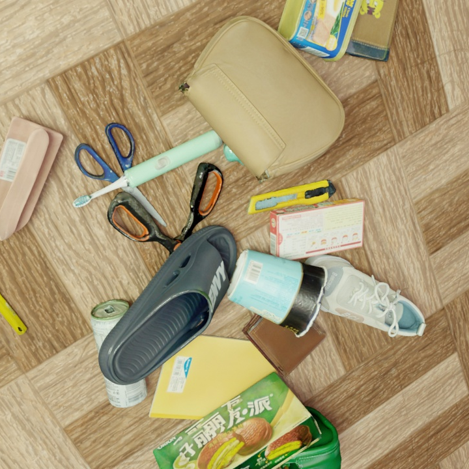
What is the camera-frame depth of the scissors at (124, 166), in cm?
80.4
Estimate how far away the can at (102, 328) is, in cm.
84.6
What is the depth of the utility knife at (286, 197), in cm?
90.0
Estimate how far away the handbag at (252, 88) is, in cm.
77.2
